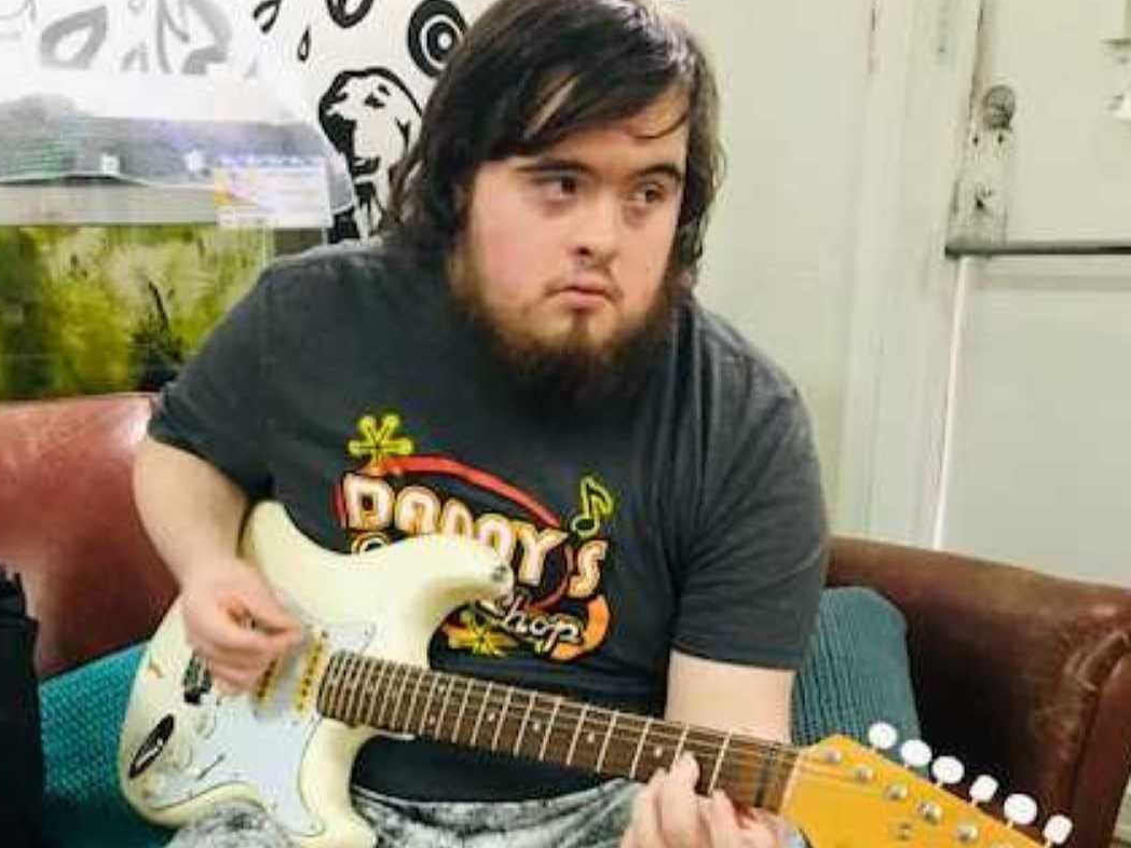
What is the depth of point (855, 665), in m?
1.340
